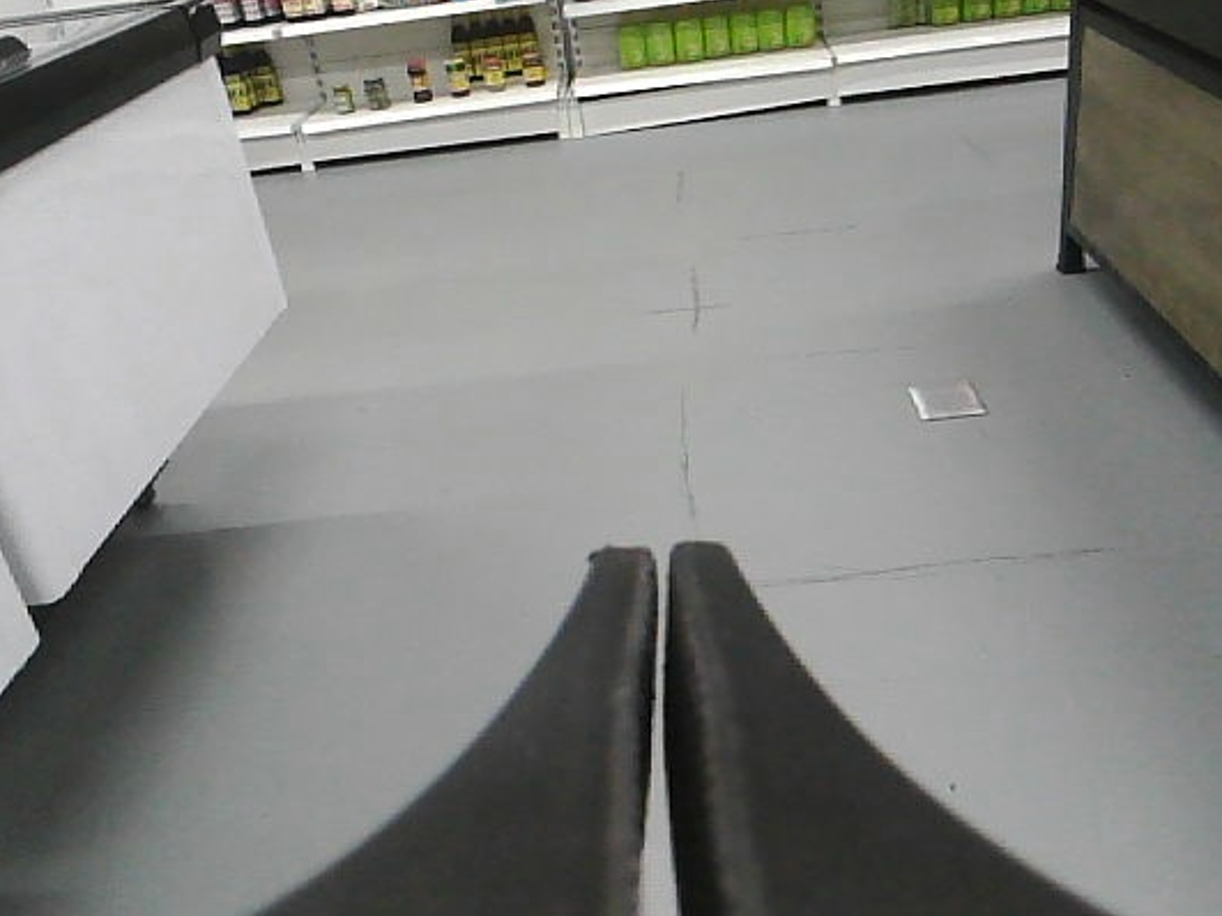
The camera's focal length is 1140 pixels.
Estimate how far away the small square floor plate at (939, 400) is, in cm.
201.3
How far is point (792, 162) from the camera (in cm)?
337.8
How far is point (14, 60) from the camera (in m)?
1.371
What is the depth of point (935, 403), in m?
2.016
